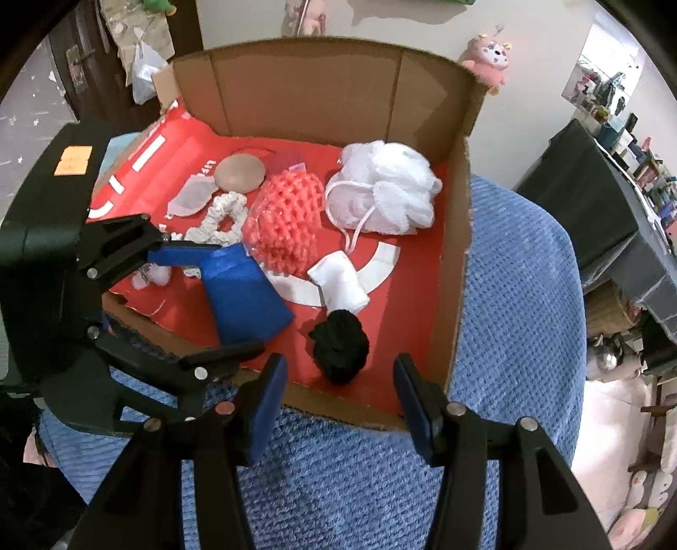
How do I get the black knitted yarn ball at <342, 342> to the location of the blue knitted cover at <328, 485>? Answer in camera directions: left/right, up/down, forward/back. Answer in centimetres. 0.9 cm left; 10.4 cm down; 1.0 cm back.
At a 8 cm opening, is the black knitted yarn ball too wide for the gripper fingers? No.
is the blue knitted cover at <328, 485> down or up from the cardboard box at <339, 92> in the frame Down.
